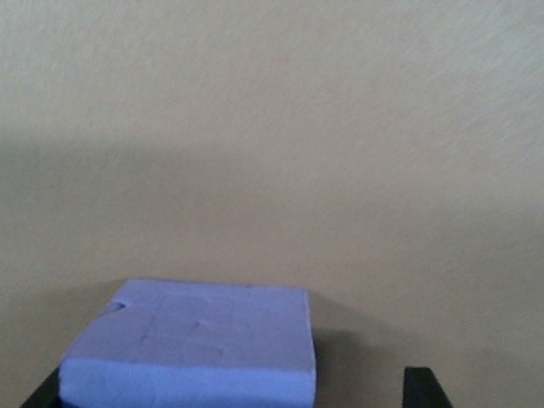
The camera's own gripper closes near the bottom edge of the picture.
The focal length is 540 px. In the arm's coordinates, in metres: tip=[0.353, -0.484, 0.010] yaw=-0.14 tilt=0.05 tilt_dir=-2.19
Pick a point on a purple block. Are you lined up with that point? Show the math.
Purple block: pixel (192, 397)
Where the gripper would land: (247, 393)
Gap right in the picture: about -0.009 m
Gap up in the picture: about 0.021 m
Picture right, in the arm's axes = (cos(yaw), sin(yaw)) = (cos(-0.14), sin(-0.14)) = (0.990, -0.140)
Picture up, in the arm's axes = (-sin(yaw), cos(yaw)) = (0.140, 0.990)
Move = gap right * picture right + gap up * picture up = -0.009 * (0.990, -0.140) + 0.021 * (0.140, 0.990) = (-0.006, 0.022) m
Goal = tip + move = (0.353, -0.484) + (-0.006, 0.022) = (0.347, -0.462) m
Length of the move = sqrt((-0.006)^2 + 0.022^2) = 0.023 m
Lined up (within 0.02 m)? 0.023 >= 0.02, so no
